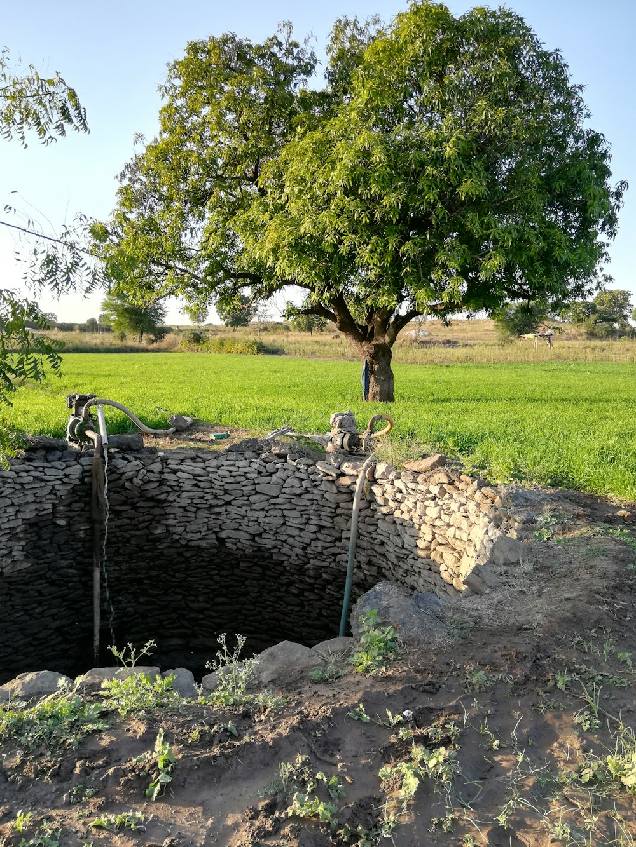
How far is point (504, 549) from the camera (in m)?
4.293
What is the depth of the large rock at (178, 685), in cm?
300.4
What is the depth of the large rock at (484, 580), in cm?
404.3
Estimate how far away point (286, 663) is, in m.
3.188
